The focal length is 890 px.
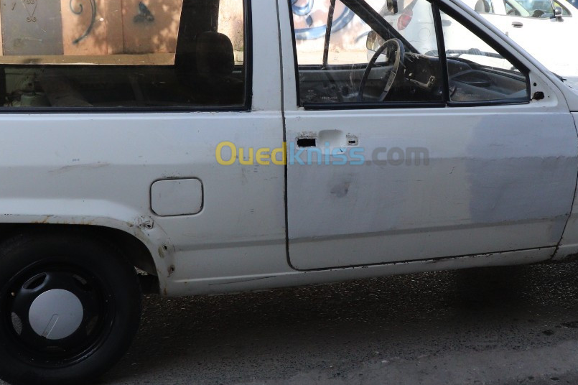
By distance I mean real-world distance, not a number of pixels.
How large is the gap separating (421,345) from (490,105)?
45.5 inches

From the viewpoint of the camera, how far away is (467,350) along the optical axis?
4.04 m

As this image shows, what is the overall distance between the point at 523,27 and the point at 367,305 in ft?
29.4

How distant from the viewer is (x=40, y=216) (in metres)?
3.35

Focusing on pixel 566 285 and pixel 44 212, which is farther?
pixel 566 285

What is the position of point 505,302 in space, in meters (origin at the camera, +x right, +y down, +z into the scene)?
(1.13, 0.57, 4.62)

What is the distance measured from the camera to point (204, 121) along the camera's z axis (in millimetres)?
3467

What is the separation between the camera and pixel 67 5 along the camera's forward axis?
3377 millimetres

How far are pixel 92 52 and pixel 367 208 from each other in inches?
50.4

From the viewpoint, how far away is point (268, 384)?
3692mm

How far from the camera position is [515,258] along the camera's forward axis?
156 inches

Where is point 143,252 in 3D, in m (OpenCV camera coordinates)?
(-0.58, 0.24, 3.58)

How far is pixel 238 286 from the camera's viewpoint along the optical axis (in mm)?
3660

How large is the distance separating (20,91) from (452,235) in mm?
1866

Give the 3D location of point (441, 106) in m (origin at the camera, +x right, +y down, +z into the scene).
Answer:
(0.65, -0.36, 3.72)

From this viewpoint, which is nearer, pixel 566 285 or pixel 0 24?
pixel 0 24

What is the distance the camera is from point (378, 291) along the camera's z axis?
479cm

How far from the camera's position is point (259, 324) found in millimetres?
4353

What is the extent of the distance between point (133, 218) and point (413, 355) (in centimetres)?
143

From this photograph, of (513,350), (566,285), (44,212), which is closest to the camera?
(44,212)

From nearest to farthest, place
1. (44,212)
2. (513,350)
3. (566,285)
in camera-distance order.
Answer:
(44,212)
(513,350)
(566,285)

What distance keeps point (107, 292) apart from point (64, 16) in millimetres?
1084
